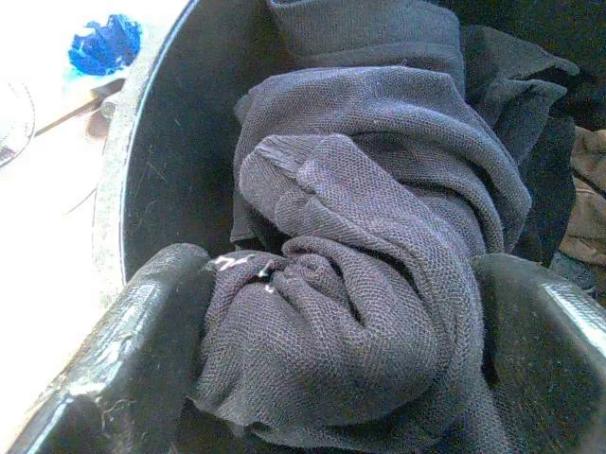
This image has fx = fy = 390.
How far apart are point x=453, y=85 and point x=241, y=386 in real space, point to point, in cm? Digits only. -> 11.2
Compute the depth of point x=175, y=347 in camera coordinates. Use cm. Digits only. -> 7.4
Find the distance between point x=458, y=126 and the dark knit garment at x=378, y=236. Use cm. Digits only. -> 5.0
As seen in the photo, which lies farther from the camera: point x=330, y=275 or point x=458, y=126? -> point x=458, y=126
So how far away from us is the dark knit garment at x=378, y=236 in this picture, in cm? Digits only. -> 8.3
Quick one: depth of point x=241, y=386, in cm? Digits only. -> 7.6
